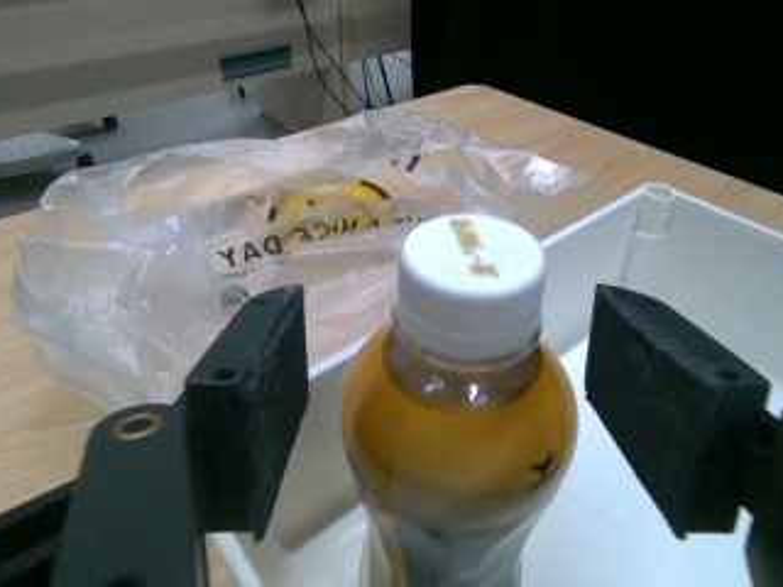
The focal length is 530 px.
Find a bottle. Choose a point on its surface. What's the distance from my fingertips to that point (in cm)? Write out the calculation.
Where the fingertips would meet: pixel (437, 329), depth ≈ 11.4 cm
Bottle: pixel (458, 414), depth ≈ 10.9 cm
Forward = object depth − fingertip depth = 10.9 − 11.4 = -0.5 cm
Right of the fingertips ≈ 0.4 cm
Down from the fingertips ≈ 1.7 cm
Distance = √(forward² + right² + down²) = √((-0.5)² + 0.4² + 1.7²) = 1.8 cm
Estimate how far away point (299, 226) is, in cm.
36.9
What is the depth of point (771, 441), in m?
0.069
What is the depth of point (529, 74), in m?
1.550
